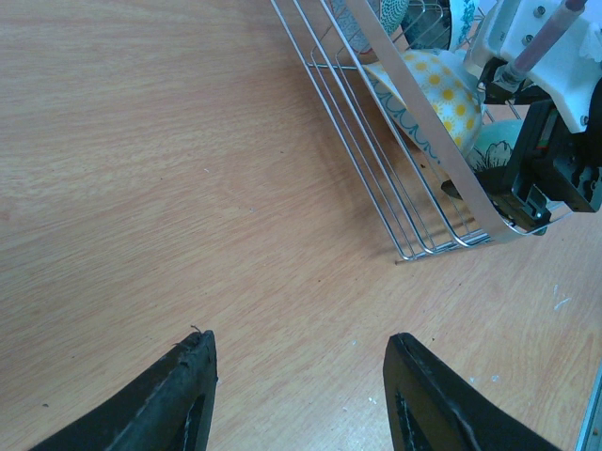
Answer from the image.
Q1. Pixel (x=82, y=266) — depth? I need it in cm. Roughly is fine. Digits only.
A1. 20

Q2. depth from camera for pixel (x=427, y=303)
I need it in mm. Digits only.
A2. 313

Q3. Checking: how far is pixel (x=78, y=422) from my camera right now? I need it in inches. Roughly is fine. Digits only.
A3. 2

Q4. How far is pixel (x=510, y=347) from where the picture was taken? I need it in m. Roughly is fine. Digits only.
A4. 0.34

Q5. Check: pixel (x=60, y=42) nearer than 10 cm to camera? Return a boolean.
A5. False

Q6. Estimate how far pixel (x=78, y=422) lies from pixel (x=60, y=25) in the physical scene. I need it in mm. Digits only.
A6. 294

